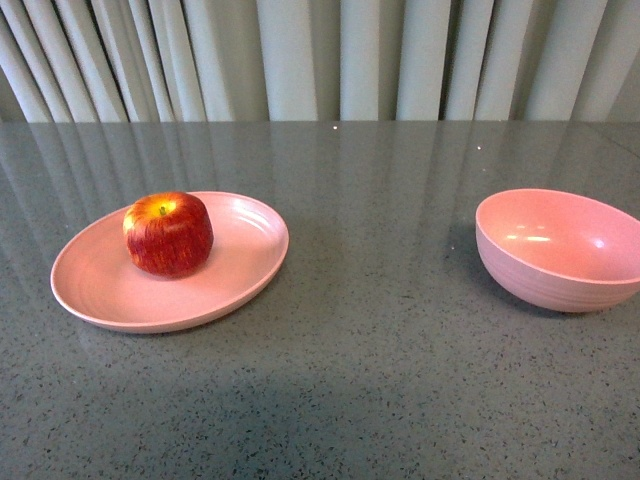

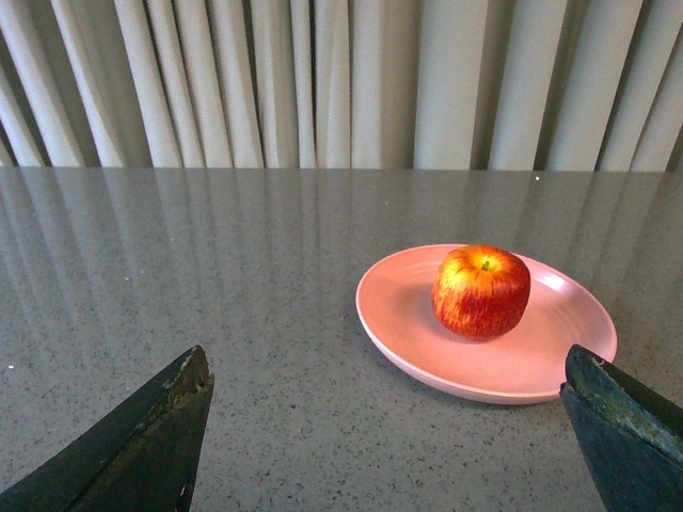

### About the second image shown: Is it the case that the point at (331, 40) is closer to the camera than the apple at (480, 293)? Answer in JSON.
{"value": false}

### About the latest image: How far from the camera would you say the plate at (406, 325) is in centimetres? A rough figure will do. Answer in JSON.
{"value_cm": 35}

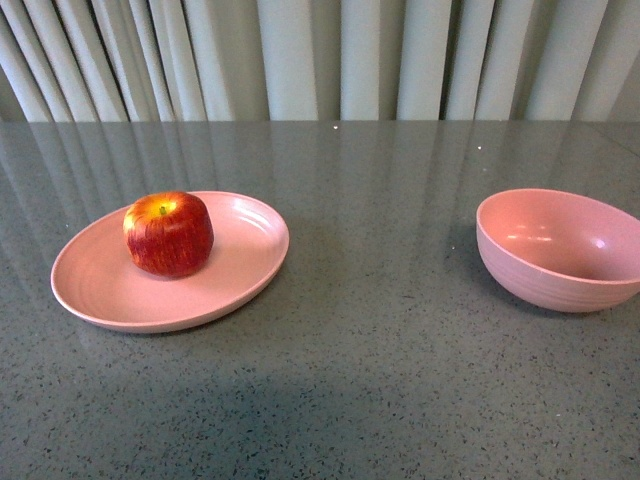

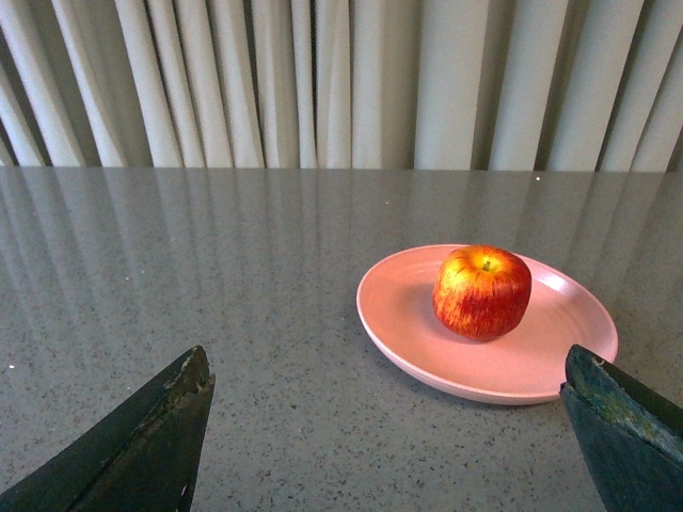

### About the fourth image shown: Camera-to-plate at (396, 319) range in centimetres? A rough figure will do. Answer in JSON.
{"value_cm": 35}

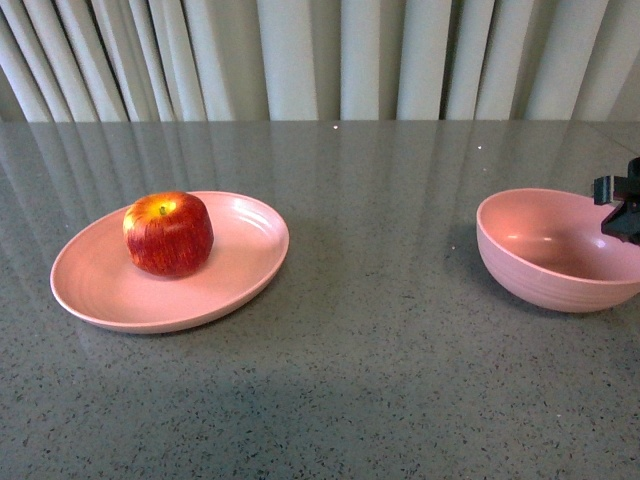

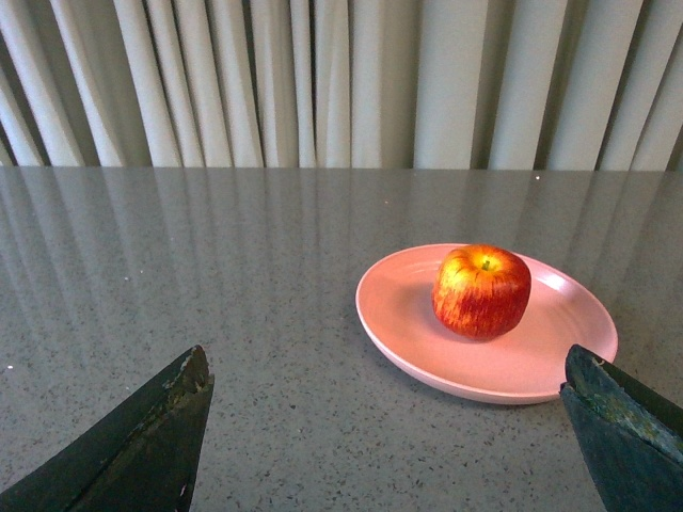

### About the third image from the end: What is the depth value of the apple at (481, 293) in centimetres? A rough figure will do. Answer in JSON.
{"value_cm": 29}

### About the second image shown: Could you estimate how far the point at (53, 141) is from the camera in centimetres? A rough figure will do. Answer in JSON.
{"value_cm": 72}

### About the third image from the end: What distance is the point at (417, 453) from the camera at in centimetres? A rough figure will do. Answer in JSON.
{"value_cm": 25}

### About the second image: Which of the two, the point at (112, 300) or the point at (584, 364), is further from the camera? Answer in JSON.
{"value": "point at (112, 300)"}

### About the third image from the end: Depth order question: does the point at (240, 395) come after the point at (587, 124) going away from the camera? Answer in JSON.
{"value": false}

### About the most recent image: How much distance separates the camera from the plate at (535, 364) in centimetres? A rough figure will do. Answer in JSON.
{"value_cm": 31}

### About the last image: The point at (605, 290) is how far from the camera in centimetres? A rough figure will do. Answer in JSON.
{"value_cm": 40}

